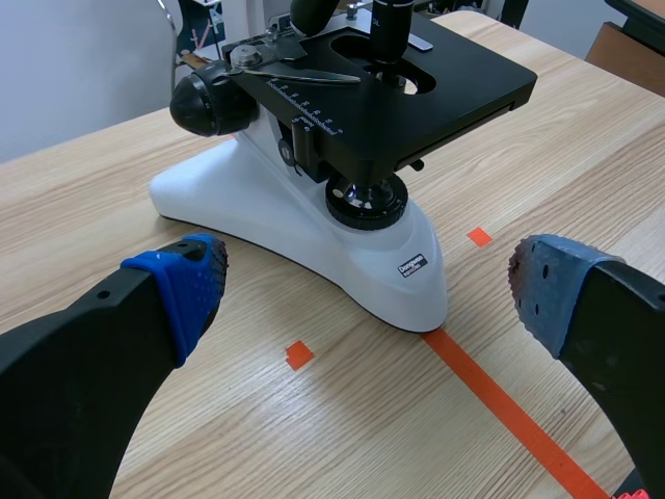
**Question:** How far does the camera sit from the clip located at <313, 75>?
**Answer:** About 22.8 cm.

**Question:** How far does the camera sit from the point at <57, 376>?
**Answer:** About 6.7 cm.

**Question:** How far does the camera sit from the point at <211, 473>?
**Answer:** About 27.3 cm.

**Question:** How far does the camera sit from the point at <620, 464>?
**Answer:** About 28.4 cm.

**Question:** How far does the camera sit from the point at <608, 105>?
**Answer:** About 57.4 cm.

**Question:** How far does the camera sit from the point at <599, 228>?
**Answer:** About 42.3 cm.

